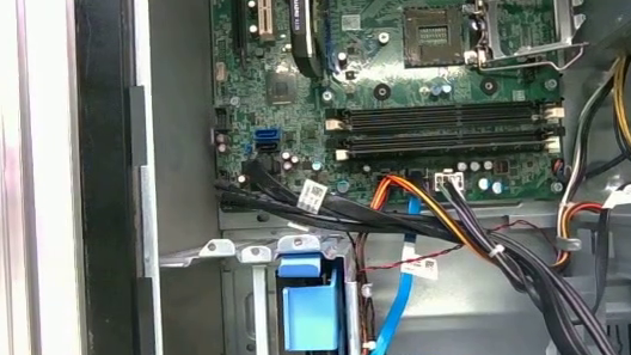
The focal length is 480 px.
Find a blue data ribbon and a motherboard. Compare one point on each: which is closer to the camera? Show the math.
Blue data ribbon: at (414, 208), depth ≈ 29.6 cm
Motherboard: at (353, 77), depth ≈ 33.8 cm
Compare the depths: 29.6 < 33.8
Closer: blue data ribbon
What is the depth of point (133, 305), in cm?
18.3
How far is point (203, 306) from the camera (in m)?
0.31
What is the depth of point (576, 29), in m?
0.31
